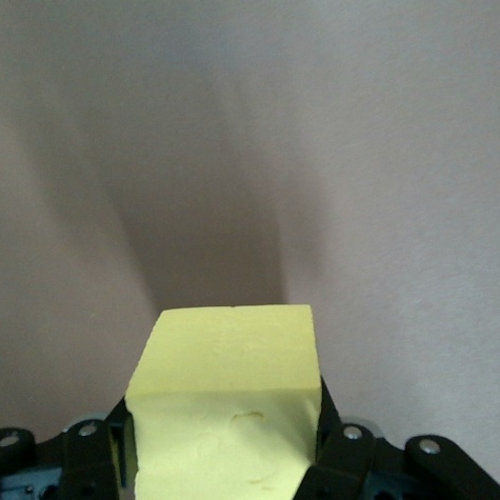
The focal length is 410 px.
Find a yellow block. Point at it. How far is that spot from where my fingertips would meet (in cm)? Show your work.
Where the fingertips would meet: at (232, 406), depth ~ 16.4 cm
Yellow block: at (223, 394), depth ~ 11.5 cm
Forward = object depth - fingertip depth = 11.5 - 16.4 = -4.9 cm
Right of the fingertips ~ 0.1 cm
Down from the fingertips ~ -2.2 cm
Distance = sqrt(forward**2 + right**2 + down**2) = sqrt((-4.9)**2 + 0.1**2 + (-2.2)**2) = 5.4 cm
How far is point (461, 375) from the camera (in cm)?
21.0
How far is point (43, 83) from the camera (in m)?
0.208
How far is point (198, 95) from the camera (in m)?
0.198
